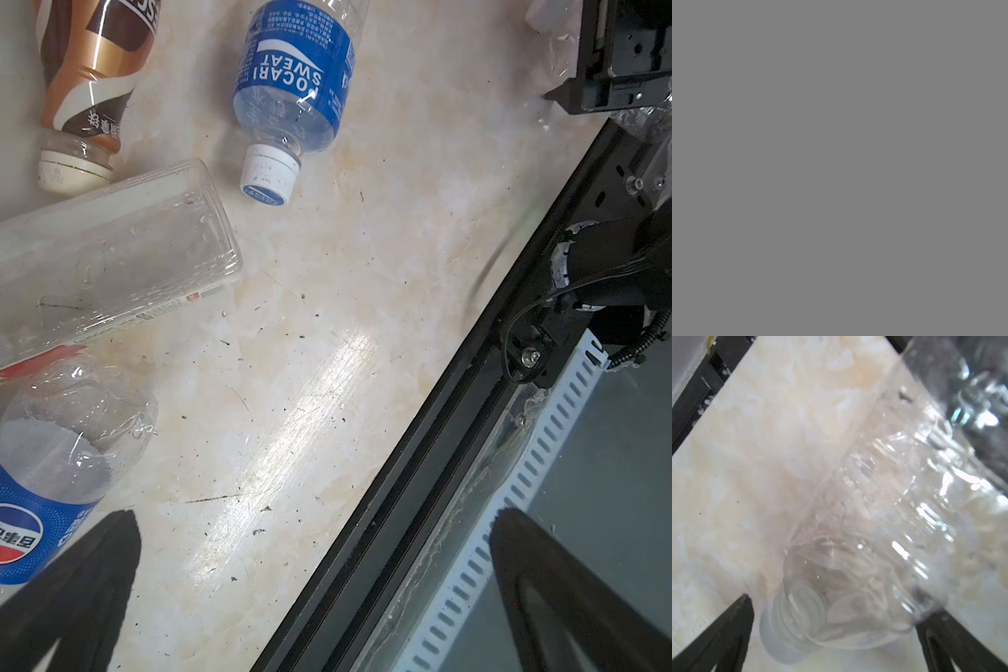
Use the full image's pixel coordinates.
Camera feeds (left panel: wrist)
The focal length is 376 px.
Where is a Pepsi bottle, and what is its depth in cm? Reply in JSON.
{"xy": [13, 511], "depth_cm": 16.0}
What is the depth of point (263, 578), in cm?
25.1
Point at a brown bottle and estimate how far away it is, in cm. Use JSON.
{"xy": [94, 77], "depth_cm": 18.4}
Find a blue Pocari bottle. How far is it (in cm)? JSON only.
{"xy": [293, 82], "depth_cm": 19.1}
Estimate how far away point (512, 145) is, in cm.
31.0
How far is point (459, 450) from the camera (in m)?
0.302
